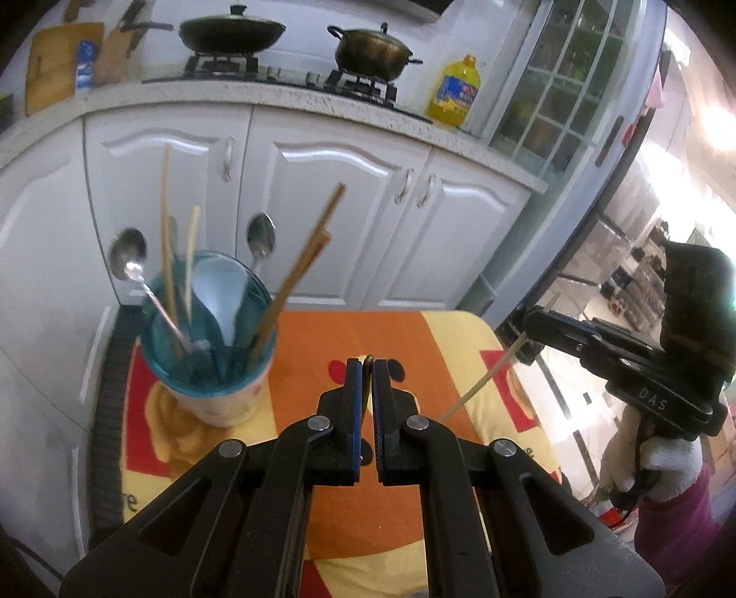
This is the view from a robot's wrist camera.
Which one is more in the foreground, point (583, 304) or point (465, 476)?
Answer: point (465, 476)
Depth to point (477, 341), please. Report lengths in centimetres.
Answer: 47.6 centimetres
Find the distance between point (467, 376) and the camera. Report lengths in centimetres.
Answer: 41.1 centimetres
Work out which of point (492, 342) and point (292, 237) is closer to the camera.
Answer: point (492, 342)
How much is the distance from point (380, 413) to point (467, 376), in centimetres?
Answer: 36.6 centimetres
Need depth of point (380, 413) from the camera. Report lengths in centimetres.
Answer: 8.9 centimetres
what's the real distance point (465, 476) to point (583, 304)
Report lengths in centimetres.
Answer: 192.8 centimetres
